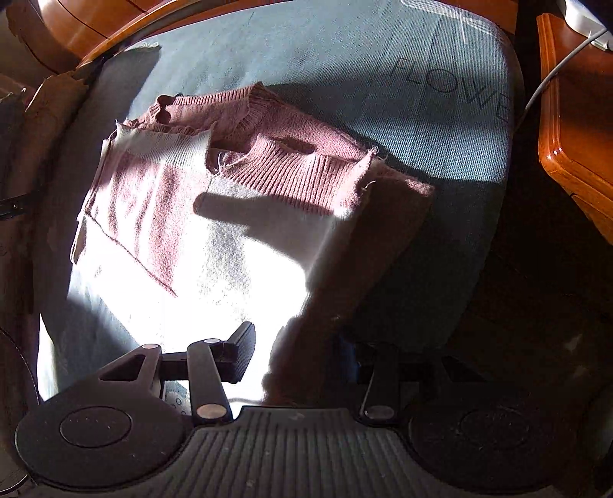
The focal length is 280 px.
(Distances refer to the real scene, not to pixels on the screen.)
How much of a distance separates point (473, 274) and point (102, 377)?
0.185 metres

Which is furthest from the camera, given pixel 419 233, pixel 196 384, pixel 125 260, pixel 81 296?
pixel 81 296

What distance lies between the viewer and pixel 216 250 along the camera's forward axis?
0.690 ft

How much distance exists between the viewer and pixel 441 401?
0.056 m

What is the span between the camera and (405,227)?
4.84 inches

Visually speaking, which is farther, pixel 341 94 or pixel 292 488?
pixel 341 94

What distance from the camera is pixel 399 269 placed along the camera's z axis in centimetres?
16.8

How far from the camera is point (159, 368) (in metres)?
0.072

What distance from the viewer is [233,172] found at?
0.207 meters

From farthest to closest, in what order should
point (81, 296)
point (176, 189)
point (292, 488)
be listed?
point (81, 296), point (176, 189), point (292, 488)

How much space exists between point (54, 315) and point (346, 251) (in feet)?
2.049

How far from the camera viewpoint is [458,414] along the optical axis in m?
0.051

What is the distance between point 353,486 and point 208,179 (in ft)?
0.739

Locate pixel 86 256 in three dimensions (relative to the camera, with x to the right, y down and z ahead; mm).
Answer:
(-328, -8, 355)

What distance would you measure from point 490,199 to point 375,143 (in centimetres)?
8.7

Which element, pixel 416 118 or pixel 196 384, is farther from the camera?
pixel 416 118

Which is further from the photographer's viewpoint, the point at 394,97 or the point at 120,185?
the point at 120,185

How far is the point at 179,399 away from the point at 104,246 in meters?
0.235

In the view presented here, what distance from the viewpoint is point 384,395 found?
63 millimetres

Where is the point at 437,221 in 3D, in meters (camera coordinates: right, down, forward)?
(0.086, -0.025, 0.161)

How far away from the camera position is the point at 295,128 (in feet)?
0.660

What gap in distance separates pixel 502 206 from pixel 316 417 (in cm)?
17.6

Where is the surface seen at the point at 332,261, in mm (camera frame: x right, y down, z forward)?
(15, 0, 123)
